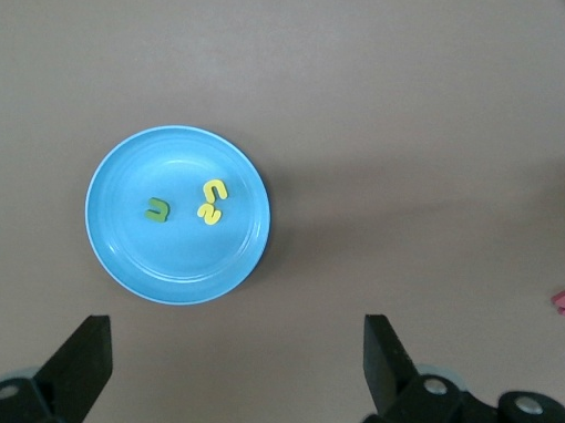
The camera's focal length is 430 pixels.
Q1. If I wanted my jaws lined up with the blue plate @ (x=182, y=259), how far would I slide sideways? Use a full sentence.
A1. Relative to the jaws, the side-to-side position of the blue plate @ (x=182, y=259) is 8.4 cm to the left.

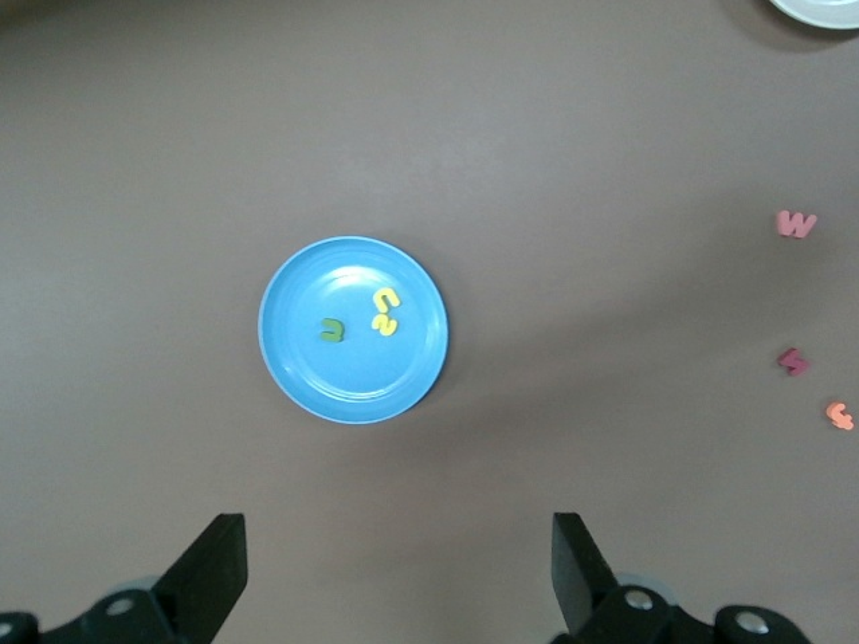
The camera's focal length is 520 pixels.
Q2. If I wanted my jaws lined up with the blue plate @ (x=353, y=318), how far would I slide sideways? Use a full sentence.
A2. Relative to the jaws, the side-to-side position of the blue plate @ (x=353, y=318) is 7.5 cm to the left.

